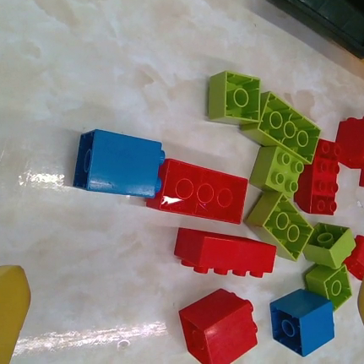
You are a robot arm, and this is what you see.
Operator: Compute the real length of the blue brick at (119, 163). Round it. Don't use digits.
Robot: five centimetres
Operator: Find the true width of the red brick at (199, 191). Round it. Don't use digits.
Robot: three centimetres
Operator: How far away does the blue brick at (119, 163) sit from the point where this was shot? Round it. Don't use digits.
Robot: seventeen centimetres
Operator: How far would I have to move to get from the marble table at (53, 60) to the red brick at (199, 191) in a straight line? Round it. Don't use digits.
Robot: twelve centimetres
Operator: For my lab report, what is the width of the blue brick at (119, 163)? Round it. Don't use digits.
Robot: three centimetres
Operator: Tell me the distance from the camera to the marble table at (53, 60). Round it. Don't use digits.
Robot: nineteen centimetres
